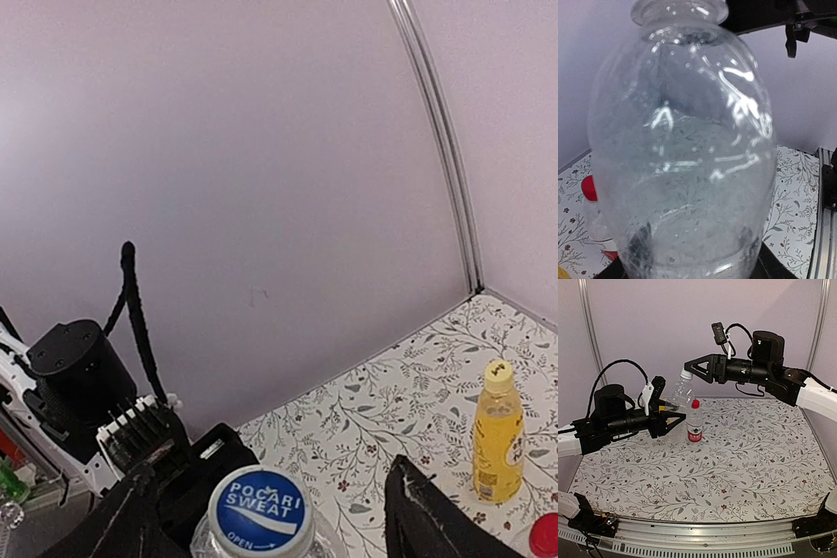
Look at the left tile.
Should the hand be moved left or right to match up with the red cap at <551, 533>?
Right.
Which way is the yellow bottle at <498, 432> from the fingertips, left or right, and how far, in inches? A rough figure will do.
9 in to the right, approximately.
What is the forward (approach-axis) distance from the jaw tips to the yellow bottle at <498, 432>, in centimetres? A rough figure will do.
Around 17 cm forward.
